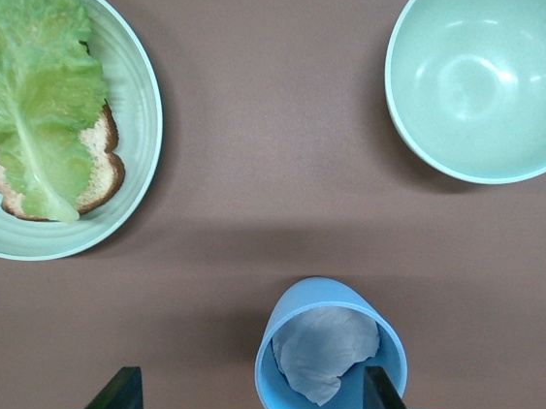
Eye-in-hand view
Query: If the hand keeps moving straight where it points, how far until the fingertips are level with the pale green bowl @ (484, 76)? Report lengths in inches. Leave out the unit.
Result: 4.3
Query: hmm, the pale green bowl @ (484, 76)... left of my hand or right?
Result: right
